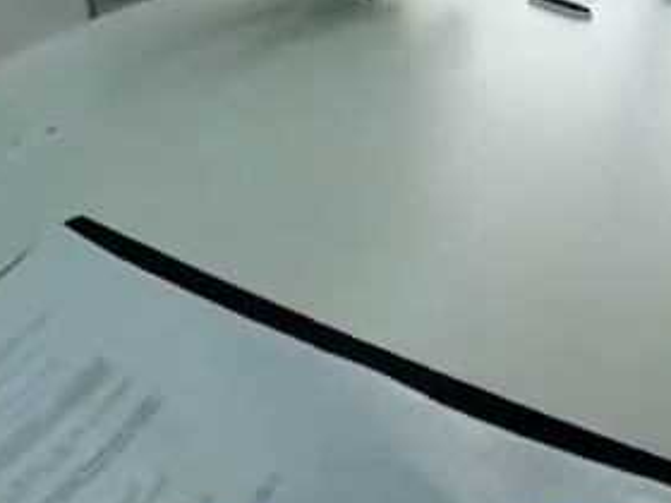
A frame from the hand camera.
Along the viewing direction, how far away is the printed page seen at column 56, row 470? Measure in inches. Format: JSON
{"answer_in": 5.3}
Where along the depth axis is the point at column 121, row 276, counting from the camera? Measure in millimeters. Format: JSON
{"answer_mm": 210}
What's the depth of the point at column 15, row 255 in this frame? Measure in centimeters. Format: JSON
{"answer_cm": 24.4}
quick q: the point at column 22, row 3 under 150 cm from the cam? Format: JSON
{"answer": false}
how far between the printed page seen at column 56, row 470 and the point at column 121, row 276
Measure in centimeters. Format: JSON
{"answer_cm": 9.6}
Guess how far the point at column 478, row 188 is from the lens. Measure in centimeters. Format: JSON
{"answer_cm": 25.9}
